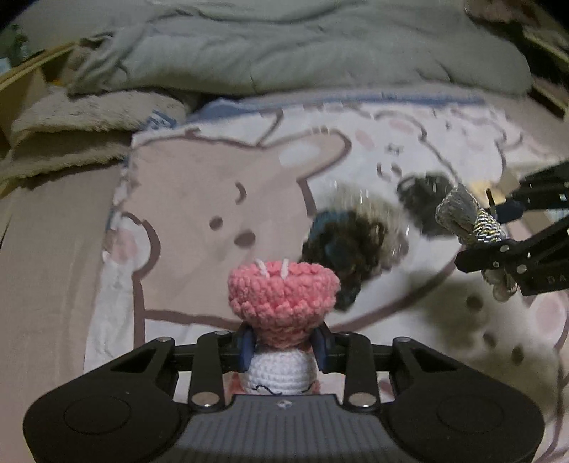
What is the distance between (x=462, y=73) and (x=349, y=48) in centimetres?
47.5

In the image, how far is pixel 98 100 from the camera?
0.356 metres

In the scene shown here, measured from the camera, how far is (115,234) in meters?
0.266

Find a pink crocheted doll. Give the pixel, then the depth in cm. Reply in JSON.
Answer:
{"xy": [282, 296], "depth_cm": 11.0}

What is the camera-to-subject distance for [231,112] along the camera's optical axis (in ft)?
1.391

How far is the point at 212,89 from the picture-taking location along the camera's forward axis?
1.645 feet

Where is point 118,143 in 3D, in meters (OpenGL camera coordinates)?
(-0.327, 0.230, -0.412)

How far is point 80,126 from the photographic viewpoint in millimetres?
348

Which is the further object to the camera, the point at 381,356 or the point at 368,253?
the point at 368,253

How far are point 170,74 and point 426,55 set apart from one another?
2.513 ft

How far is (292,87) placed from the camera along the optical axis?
551 millimetres

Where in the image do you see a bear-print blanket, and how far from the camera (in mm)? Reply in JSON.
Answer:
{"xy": [199, 199], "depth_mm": 331}

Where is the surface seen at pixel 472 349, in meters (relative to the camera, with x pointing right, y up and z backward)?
(0.182, -0.086, -0.199)

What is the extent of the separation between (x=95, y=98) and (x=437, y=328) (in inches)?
26.11

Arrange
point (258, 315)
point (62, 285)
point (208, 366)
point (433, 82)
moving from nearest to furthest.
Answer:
point (208, 366)
point (258, 315)
point (62, 285)
point (433, 82)

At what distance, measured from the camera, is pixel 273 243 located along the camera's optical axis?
28.5 cm

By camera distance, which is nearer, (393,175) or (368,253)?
(368,253)

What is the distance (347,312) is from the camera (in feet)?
0.778

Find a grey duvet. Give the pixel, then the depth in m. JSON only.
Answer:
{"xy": [320, 46], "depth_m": 0.533}

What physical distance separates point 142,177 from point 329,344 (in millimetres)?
350
